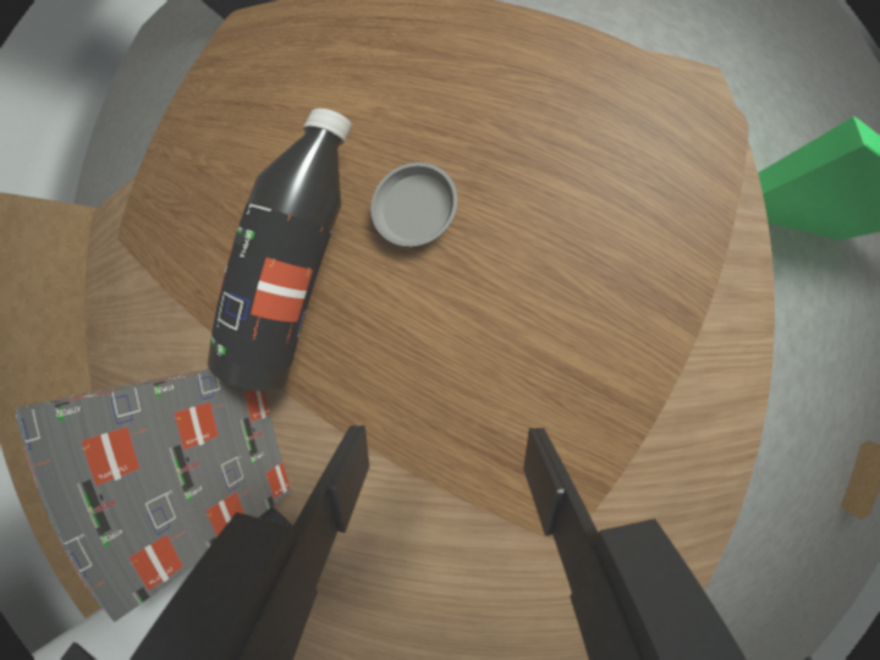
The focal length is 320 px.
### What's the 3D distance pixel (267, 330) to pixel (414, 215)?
4.5 in.

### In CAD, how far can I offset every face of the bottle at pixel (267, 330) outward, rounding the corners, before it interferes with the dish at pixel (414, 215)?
0.7 in.

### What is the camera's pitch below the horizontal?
78 degrees.

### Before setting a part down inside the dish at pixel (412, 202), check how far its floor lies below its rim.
0.3 in.

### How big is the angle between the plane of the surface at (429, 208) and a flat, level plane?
0 degrees.

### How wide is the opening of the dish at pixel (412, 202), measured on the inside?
2.0 in.

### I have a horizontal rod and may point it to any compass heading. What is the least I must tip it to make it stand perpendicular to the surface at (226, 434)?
0 degrees.

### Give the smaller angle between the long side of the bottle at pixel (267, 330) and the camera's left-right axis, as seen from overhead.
69 degrees.

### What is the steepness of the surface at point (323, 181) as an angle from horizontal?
69 degrees.

